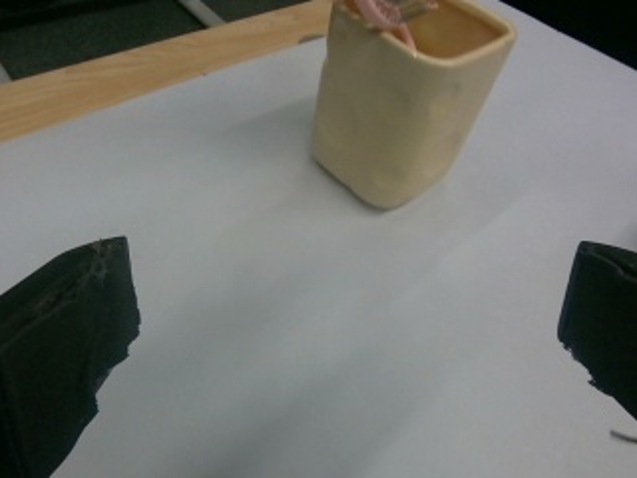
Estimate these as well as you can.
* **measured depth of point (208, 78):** 14.0 inches
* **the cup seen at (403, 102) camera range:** 8.8 inches
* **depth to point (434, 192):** 12.2 inches
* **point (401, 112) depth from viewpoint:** 8.9 inches
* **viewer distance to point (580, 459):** 8.3 inches
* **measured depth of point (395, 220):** 11.3 inches
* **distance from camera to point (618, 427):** 8.8 inches
